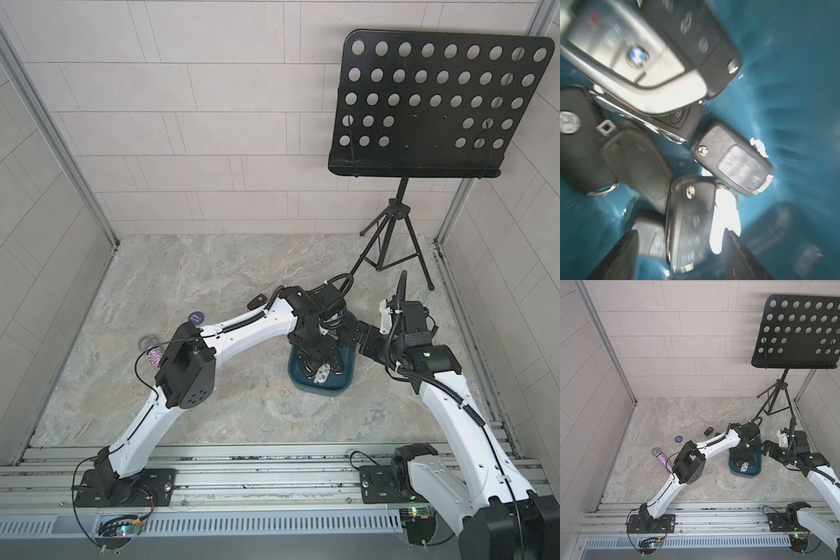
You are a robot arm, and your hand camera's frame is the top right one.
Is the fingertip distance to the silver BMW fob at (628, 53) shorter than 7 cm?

no

